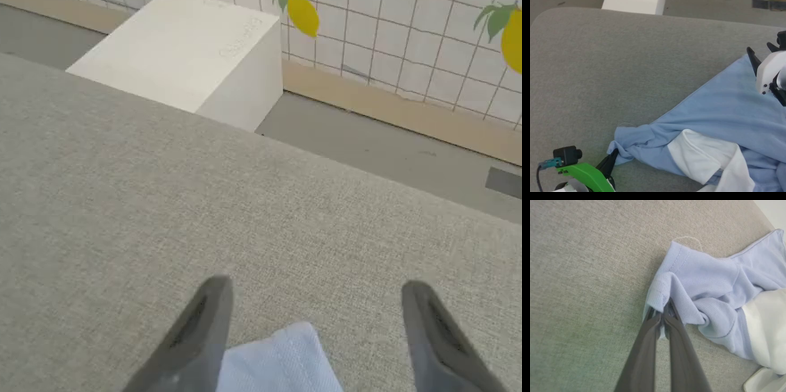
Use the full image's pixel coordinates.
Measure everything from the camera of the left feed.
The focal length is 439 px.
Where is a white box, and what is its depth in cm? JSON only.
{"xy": [194, 55], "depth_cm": 66.1}
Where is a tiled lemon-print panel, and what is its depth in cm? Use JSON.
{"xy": [444, 9], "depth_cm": 59.8}
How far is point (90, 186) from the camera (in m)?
0.223
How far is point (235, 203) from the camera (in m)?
0.222
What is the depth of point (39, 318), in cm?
17.7
